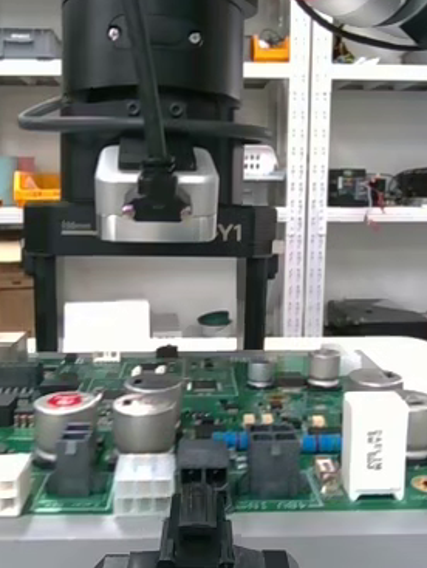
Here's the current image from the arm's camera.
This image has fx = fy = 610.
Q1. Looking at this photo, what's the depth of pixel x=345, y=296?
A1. 292.4 cm.

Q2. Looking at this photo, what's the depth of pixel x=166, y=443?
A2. 17.7 cm.

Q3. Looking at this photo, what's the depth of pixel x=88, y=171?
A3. 26.7 cm.

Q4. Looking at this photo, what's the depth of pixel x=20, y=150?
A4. 279.2 cm.

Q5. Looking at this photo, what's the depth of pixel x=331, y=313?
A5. 288.1 cm.

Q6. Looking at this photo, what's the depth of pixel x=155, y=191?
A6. 18.1 cm.

